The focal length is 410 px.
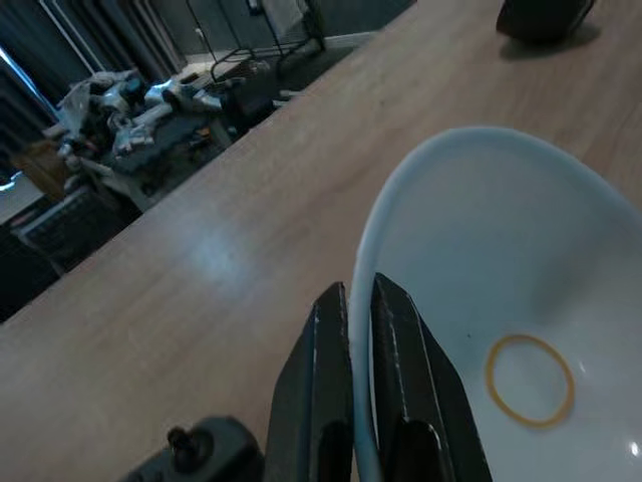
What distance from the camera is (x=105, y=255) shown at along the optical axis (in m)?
0.435

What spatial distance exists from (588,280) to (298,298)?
0.610 ft

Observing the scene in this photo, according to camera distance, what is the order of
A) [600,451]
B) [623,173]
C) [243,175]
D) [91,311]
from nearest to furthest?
[600,451] → [623,173] → [91,311] → [243,175]

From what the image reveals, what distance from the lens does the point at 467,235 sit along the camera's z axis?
0.449 ft

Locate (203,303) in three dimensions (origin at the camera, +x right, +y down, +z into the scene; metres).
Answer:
(-0.096, 0.049, 0.322)

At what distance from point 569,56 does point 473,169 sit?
1.238ft

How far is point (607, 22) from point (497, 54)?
10.8cm

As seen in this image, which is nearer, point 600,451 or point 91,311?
point 600,451

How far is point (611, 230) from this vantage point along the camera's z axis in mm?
140

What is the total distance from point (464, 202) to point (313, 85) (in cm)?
50.4

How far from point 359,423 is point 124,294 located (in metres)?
0.352

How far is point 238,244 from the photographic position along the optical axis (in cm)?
36.5

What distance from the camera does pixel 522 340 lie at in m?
0.143

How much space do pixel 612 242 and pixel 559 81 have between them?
0.990ft

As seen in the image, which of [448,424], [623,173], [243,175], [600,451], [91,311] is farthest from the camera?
[243,175]

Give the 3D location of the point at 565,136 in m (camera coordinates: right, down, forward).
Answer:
(0.186, -0.082, 0.314)

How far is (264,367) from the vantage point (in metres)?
0.257

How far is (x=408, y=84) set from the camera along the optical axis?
477mm

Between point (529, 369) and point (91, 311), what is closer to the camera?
point (529, 369)

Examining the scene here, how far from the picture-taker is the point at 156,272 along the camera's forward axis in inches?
14.88

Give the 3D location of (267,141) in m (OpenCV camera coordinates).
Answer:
(-0.071, -0.125, 0.505)

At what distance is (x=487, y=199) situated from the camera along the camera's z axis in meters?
0.133

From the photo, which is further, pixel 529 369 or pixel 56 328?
pixel 56 328
